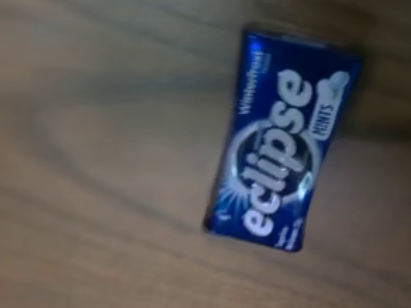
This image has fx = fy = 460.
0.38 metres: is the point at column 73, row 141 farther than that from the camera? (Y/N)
N
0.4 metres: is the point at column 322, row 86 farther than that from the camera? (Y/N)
N
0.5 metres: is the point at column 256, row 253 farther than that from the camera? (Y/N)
N
